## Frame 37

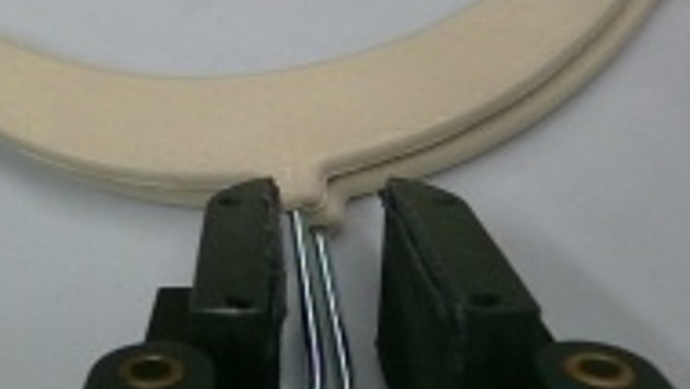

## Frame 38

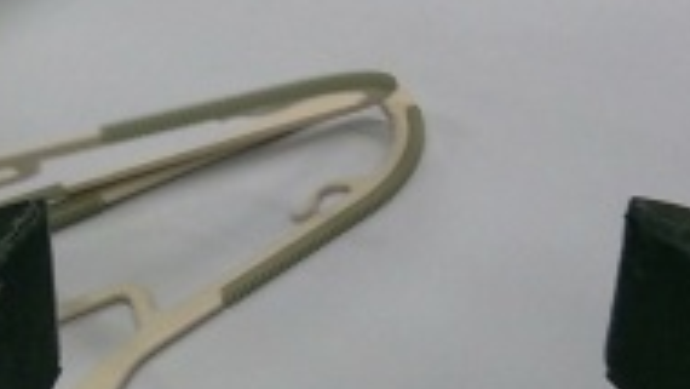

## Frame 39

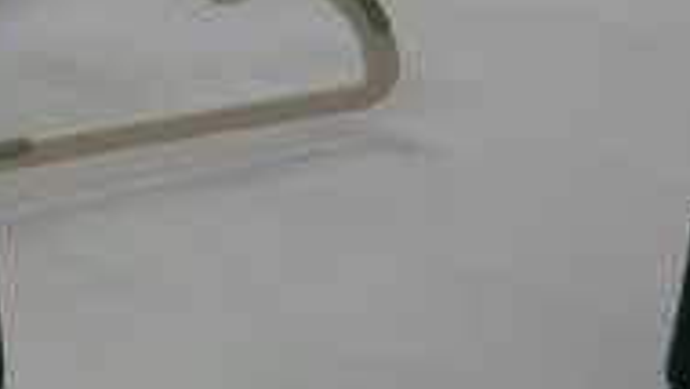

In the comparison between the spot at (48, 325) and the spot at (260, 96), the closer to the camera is the spot at (48, 325).
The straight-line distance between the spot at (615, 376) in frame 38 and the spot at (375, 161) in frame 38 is 206 mm.
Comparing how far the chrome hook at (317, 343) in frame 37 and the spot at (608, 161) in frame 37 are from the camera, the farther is the spot at (608, 161) in frame 37.
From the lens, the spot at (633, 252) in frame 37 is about 115 mm away.
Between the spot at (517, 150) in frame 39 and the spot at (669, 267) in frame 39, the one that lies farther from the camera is the spot at (517, 150) in frame 39.
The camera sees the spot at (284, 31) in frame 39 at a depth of 361 mm.
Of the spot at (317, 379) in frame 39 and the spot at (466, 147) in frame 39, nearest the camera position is the spot at (317, 379) in frame 39.
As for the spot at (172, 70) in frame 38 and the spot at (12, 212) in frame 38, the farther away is the spot at (172, 70) in frame 38.
